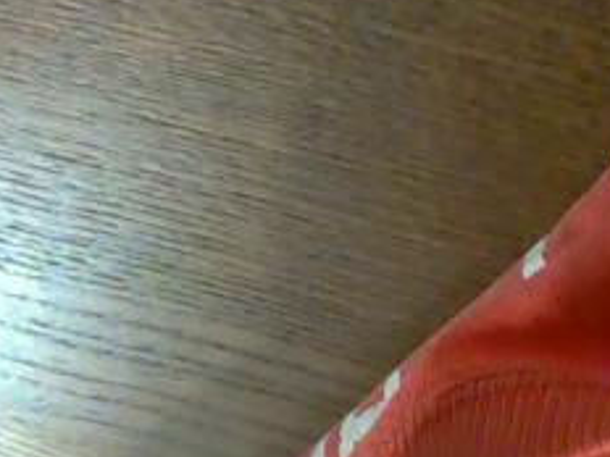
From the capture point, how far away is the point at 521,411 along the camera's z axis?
9.6cm

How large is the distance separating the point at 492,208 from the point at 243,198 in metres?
0.048

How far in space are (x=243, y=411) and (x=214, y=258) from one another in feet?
0.118

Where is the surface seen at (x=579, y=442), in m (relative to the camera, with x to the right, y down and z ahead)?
(0.029, 0.023, 0.089)

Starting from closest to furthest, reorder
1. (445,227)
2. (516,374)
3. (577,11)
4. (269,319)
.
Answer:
1. (516,374)
2. (577,11)
3. (445,227)
4. (269,319)

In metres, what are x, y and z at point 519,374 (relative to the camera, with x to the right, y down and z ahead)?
(0.025, 0.017, 0.099)

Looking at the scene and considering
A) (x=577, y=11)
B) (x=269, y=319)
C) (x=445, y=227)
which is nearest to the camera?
(x=577, y=11)

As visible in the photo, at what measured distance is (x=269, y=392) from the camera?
18.2cm

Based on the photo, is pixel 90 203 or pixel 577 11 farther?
pixel 90 203

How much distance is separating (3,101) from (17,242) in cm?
3.2

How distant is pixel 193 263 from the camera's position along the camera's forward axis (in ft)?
0.574

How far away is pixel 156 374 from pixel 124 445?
23mm

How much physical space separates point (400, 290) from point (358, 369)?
0.068 ft

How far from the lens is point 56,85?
0.169 meters

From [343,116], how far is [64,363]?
91 millimetres

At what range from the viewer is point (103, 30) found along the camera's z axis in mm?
161

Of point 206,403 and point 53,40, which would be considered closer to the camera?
point 53,40

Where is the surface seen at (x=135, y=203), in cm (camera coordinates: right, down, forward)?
(-3.3, -0.5, 17.4)

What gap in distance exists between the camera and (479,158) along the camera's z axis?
0.478ft

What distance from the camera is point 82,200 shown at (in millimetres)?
178

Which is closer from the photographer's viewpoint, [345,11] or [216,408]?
[345,11]

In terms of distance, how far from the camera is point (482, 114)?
0.468 ft

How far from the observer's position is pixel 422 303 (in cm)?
16.1
